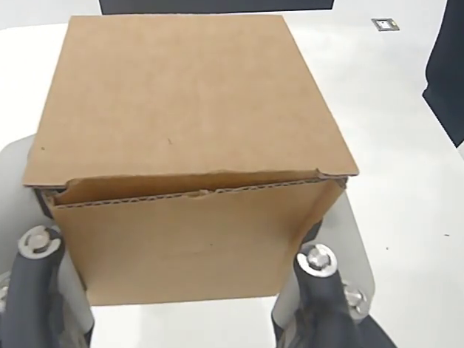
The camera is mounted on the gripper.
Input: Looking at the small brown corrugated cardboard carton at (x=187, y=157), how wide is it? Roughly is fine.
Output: 8 cm
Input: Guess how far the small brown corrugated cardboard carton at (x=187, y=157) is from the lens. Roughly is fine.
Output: 9 cm
